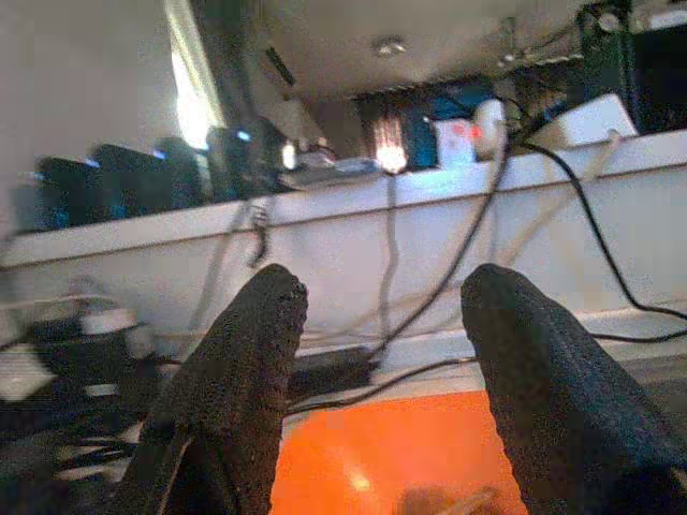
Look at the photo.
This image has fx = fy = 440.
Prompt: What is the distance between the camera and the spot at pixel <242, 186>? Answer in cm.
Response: That's 59.7 cm.

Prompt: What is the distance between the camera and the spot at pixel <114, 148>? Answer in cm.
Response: That's 60.3 cm.

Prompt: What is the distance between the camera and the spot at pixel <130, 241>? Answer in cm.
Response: That's 56.4 cm.

